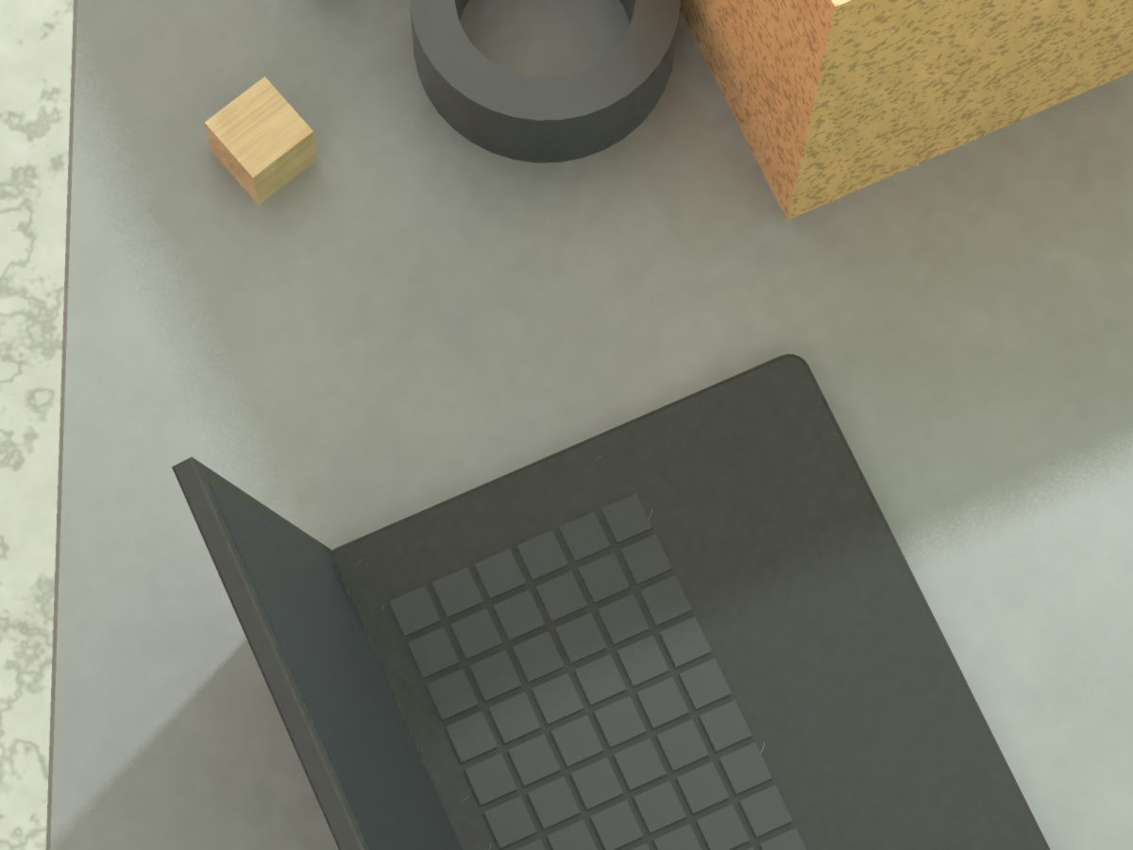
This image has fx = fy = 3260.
Estimate the distance from the camera to the block at pixel (262, 141). I need it in metres. Return JSON.
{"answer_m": 1.36}
How far apart are the block at pixel (262, 141) and the spot at pixel (741, 800) in real space, point to point (metres)? Return JSON.
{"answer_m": 0.34}
Given 1.3 meters, is the spot at pixel (36, 620) nearer the camera than that? Return JSON.
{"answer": false}
Guess how far the spot at pixel (847, 475) is from the lens. I need it in metres. Return JSON.
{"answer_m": 1.34}
Let me know the depth of the spot at pixel (358, 694). I need it in metres. Return JSON.
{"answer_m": 1.23}
Tell me the distance from the viewpoint to the spot at pixel (741, 800). I need it in metres. Return JSON.
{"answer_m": 1.30}
I want to know how far the spot at pixel (358, 694) is from the spot at pixel (137, 206). I need it in metres. Return JSON.
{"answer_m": 0.27}
What is the distance between the spot at pixel (847, 475) and the spot at pixel (1029, 155), measured point to point (metres)? Return JSON.
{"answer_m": 0.17}
